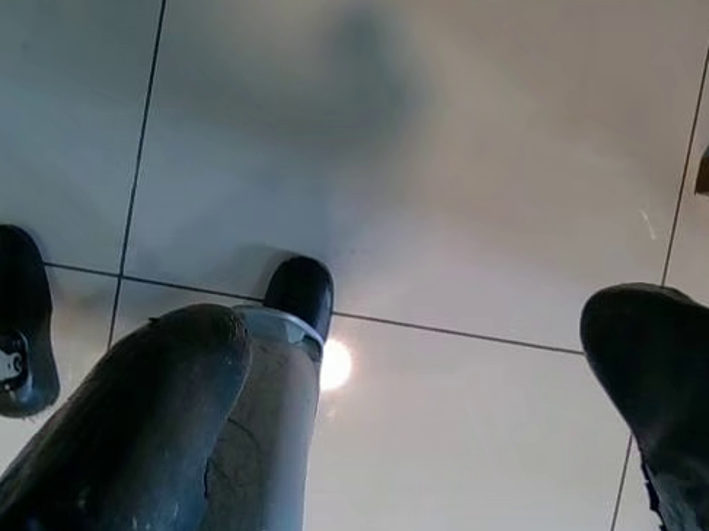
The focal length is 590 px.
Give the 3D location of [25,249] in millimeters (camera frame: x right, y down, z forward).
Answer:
(-326, -16, 587)

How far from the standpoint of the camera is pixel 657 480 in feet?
0.259

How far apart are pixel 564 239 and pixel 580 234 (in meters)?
0.019

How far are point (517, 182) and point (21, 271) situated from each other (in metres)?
0.511

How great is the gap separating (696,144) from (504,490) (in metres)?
0.440

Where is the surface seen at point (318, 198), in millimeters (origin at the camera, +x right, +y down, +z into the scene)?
(-37, -69, 605)

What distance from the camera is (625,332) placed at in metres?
0.090

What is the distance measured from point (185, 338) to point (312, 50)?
55.2cm

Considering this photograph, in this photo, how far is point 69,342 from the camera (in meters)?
0.599

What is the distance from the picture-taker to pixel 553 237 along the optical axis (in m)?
0.625

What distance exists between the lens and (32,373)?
0.583 m

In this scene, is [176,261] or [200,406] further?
[176,261]

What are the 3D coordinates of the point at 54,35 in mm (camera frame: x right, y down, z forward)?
(-293, -225, 578)

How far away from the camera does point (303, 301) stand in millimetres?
581

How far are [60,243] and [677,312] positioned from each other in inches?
24.21

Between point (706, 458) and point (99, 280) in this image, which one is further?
point (99, 280)

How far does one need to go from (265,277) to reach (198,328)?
0.522 meters

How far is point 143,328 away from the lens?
88 millimetres

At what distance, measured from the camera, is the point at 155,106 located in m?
0.589

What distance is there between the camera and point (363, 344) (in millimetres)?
625

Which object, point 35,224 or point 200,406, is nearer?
point 200,406
